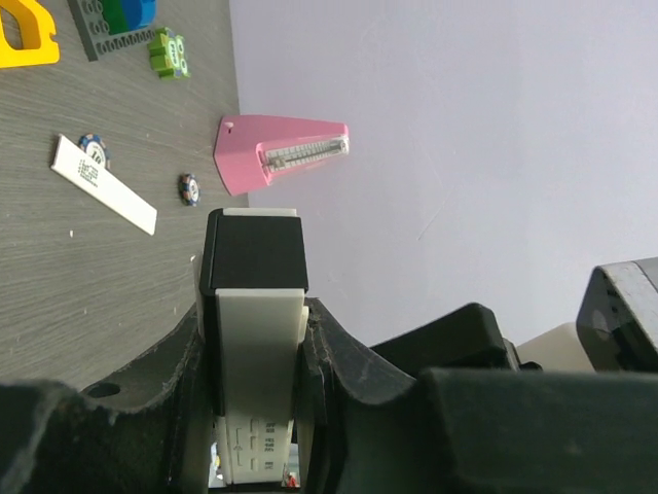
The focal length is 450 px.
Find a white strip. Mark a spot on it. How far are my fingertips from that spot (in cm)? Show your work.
Where the fingertips would meet: pixel (260, 303), depth ~ 14.9 cm
White strip: pixel (259, 313), depth ~ 9.8 cm
Ahead = object depth - fingertip depth = 9.8 - 14.9 = -5.1 cm
Right of the fingertips ~ 0.1 cm
Down from the fingertips ~ -0.4 cm
Distance = sqrt(ahead**2 + right**2 + down**2) = sqrt((-5.1)**2 + 0.1**2 + (-0.4)**2) = 5.1 cm
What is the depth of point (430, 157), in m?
0.805
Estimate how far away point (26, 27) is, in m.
0.304
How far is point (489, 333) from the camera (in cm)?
17.4
